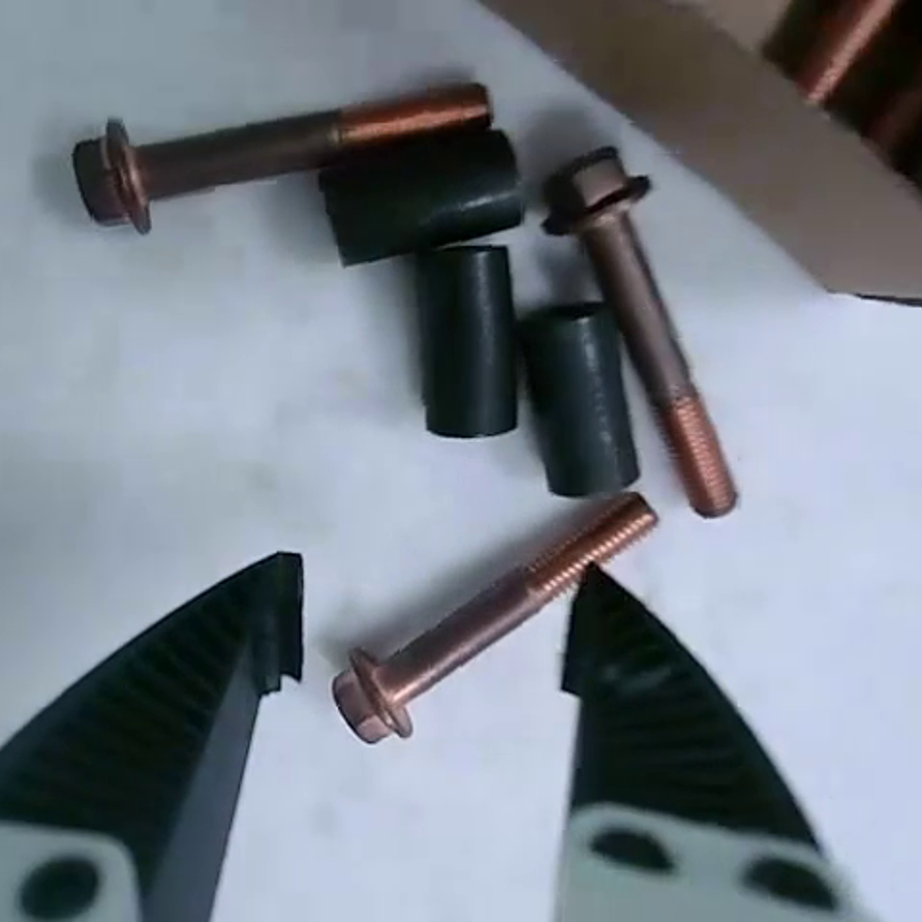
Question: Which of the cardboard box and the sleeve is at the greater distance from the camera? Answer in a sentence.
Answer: The sleeve is deeper.

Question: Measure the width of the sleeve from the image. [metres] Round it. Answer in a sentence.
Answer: I'd put it at 0.02 m.

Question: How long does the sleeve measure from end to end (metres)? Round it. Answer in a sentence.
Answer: My estimate is 0.03 m.

